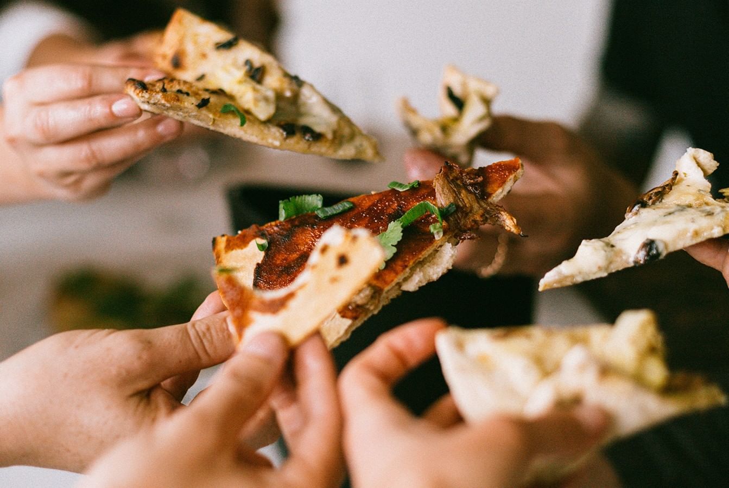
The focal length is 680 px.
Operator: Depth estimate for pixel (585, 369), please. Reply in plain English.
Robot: Around 23.7 cm.
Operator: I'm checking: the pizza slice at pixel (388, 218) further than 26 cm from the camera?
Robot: yes
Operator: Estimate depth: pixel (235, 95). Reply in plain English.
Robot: It's 39.2 cm away.
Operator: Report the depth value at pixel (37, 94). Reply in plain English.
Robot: Roughly 40.6 cm.
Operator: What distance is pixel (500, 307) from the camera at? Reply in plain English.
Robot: Depth: 39.3 cm.
